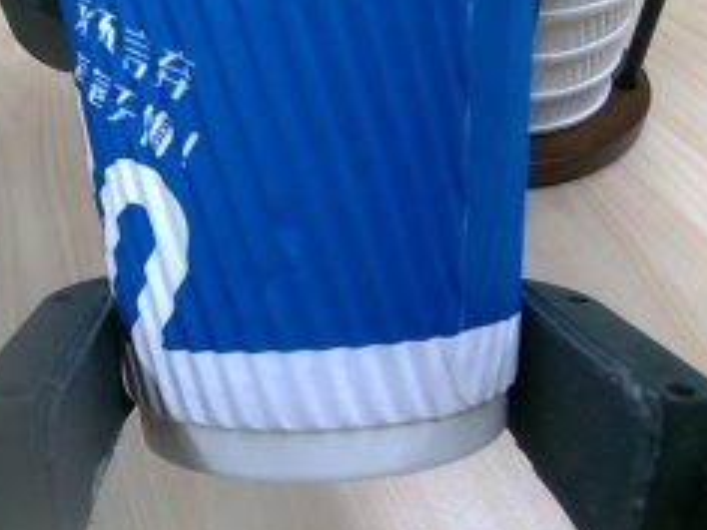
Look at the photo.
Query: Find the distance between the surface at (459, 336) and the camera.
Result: 74 mm
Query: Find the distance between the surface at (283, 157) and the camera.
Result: 64 mm
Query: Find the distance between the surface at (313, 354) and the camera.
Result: 70 mm
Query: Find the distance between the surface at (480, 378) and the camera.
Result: 78 mm
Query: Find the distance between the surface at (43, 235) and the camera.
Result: 242 mm
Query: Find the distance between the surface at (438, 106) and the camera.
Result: 66 mm
